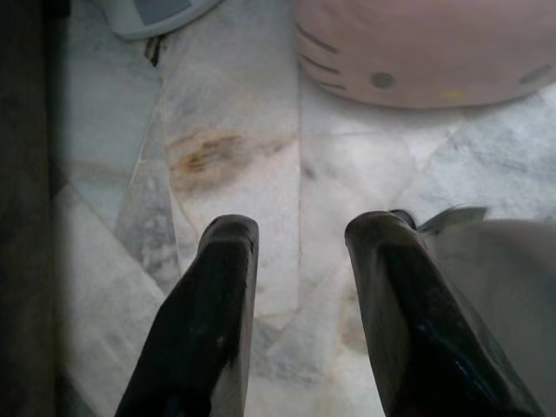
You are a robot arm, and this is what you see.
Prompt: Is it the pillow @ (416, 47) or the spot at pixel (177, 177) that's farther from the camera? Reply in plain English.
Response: The spot at pixel (177, 177) lies farther out.

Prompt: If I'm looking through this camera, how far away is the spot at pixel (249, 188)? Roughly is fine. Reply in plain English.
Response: It's about 648 mm away.

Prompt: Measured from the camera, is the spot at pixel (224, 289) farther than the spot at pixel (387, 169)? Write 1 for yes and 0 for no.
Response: 0

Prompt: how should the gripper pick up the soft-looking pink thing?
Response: gently pinch a bit of its edge

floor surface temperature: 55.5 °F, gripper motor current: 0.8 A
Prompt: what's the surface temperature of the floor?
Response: the floor's surface temperature is 55.5 °F.

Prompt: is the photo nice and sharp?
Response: not really, it's a bit soft and grainy with fairly dim lighting.

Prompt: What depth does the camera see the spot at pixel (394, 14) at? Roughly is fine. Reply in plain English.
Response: Somewhere near 368 mm.

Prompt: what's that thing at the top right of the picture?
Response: it's a rounded pink object that looks like a plush or cushion with a cat-like face on it.

